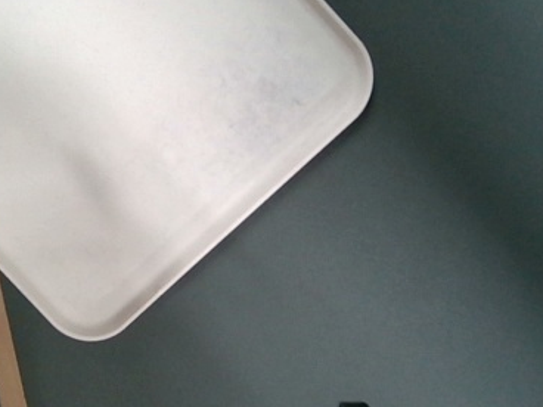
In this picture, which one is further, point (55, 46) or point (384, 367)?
point (384, 367)

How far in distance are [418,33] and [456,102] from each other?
0.050 meters

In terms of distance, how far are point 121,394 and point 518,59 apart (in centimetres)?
34.0

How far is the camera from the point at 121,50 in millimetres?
360

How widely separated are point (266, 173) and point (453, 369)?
18.3 centimetres

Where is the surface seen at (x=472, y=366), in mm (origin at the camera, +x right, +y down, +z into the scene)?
(134, 110, 397)

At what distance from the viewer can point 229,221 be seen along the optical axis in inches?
14.77

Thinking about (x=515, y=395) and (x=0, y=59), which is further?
(x=515, y=395)

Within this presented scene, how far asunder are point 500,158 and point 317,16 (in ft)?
0.486

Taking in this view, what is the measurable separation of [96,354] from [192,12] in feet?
0.778

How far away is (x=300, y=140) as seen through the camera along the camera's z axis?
1.227ft

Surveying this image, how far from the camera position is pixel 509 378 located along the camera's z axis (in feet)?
1.311

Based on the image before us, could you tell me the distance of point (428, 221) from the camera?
1.264 ft

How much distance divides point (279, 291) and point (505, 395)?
169mm

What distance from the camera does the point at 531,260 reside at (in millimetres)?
392

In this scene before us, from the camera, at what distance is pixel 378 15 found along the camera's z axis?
1.214ft

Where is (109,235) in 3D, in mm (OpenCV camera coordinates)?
(-108, 21, 370)

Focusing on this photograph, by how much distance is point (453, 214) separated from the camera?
38.6 cm

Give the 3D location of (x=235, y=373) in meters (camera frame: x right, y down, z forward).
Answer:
(-0.025, 0.117, 0.386)

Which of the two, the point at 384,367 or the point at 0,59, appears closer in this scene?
the point at 0,59

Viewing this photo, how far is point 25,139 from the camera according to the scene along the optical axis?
36.0 cm
